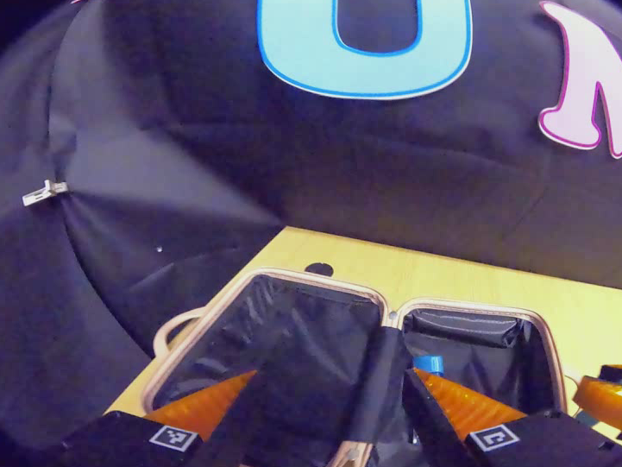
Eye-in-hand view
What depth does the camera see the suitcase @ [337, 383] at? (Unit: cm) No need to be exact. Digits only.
29
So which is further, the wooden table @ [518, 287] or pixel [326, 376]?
wooden table @ [518, 287]
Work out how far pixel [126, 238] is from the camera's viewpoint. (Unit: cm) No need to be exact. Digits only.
51
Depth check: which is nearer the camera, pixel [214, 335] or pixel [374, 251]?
pixel [214, 335]
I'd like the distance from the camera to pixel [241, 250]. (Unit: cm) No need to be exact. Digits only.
67
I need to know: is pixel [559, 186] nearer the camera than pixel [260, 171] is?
yes
